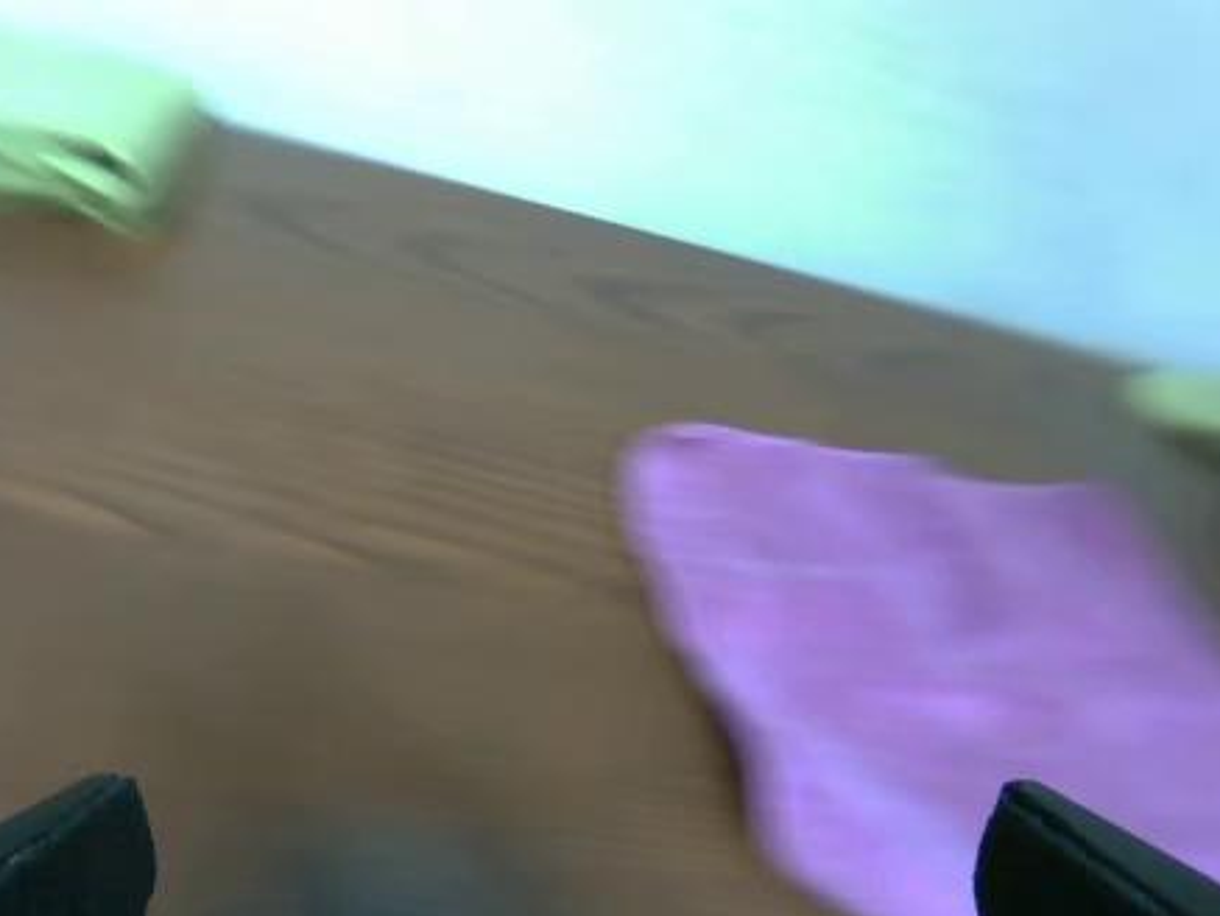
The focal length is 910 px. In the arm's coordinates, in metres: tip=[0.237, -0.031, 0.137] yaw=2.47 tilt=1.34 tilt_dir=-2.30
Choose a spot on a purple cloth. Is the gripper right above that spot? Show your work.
Purple cloth: pixel (945, 638)
Spot straight below the gripper: below the picture
Offset right in the picture ≈ 0.213 m
Offset up in the picture ≈ 0.211 m
Picture right, in the arm's axes = (cos(yaw), sin(yaw)) = (cos(2.47), sin(2.47)) = (-0.783, 0.622)
Picture up, in the arm's axes = (-sin(yaw), cos(yaw)) = (-0.622, -0.783)
Move = offset right × picture right + offset up × picture up = 0.213 × (-0.783, 0.622) + 0.211 × (-0.622, -0.783) = (-0.298, -0.033) m
Target = tip + move = (0.237, -0.031) + (-0.298, -0.033) = (-0.061, -0.064) m
Length of the move = √((-0.298)² + (-0.033)²) = 0.300 m
Lined up (within 0.02 m)? 0.300 ≥ 0.02, so no
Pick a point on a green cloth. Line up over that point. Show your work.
Green cloth: pixel (12, 121)
Spot straight below the gripper: below the picture
Offset right in the picture ≈ -0.219 m
Offset up in the picture ≈ 0.350 m
Picture right, in the arm's axes = (cos(yaw), sin(yaw)) = (cos(2.47), sin(2.47)) = (-0.783, 0.622)
Picture up, in the arm's axes = (-sin(yaw), cos(yaw)) = (-0.622, -0.783)
Move = offset right × picture right + offset up × picture up = -0.219 × (-0.783, 0.622) + 0.350 × (-0.622, -0.783) = (-0.046, -0.410) m
Target = tip + move = (0.237, -0.031) + (-0.046, -0.410) = (0.191, -0.441) m
Length of the move = √((-0.046)² + (-0.410)²) = 0.413 m
Lined up to begin with (within 0.02 m)? 0.413 ≥ 0.02, so no
